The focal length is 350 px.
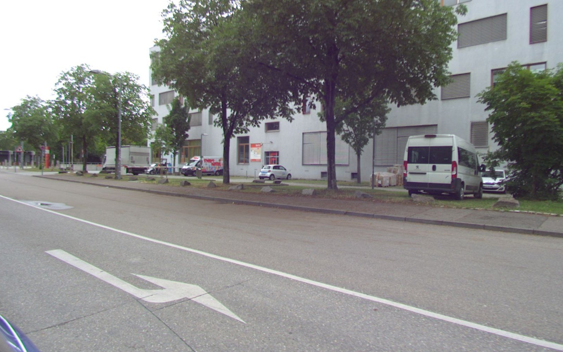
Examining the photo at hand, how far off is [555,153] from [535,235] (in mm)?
6673

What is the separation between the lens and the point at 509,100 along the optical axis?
44.4ft

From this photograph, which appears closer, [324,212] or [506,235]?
[506,235]

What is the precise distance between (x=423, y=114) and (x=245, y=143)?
23954 mm

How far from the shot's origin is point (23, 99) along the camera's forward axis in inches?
2127

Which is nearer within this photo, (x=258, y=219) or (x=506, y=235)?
(x=506, y=235)

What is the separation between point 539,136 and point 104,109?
3203 centimetres

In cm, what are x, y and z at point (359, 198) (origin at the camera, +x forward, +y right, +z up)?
(1385, 313, -88)

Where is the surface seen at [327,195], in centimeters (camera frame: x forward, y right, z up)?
(1525, 203, -83)

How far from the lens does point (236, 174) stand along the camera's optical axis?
4447 centimetres

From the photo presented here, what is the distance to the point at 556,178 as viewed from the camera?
1239 cm

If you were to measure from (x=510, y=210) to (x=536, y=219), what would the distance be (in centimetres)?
135

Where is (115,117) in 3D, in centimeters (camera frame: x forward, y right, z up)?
(3255, -1530, 524)

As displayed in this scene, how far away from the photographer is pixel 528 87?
1251cm

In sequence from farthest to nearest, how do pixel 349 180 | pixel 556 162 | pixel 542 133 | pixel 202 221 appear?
pixel 349 180, pixel 556 162, pixel 542 133, pixel 202 221

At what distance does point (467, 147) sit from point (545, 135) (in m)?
2.59

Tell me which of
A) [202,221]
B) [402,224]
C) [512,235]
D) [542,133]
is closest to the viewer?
[512,235]

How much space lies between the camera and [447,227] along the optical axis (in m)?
8.86

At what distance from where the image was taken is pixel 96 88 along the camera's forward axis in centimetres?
3154

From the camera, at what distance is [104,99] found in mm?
31182

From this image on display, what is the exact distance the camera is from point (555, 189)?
13335 millimetres

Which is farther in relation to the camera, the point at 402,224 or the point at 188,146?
the point at 188,146

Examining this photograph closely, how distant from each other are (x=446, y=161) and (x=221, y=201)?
30.5 feet
